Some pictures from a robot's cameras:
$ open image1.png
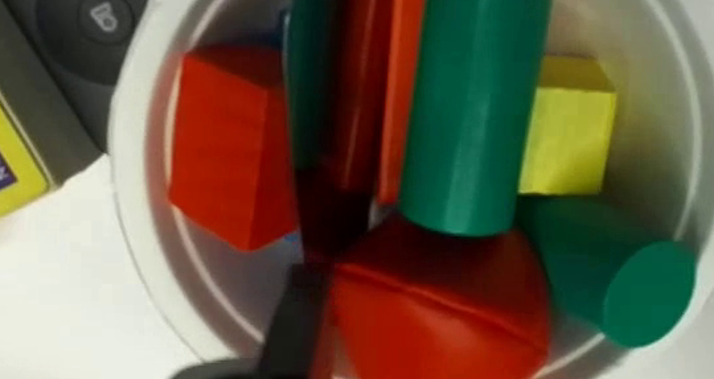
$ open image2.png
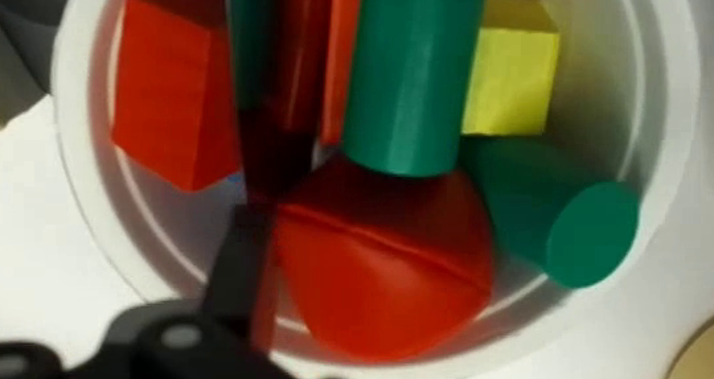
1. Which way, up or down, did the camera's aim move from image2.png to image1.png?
up
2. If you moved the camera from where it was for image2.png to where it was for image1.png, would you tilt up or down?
up
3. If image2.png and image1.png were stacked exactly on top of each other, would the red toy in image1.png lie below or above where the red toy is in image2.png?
below
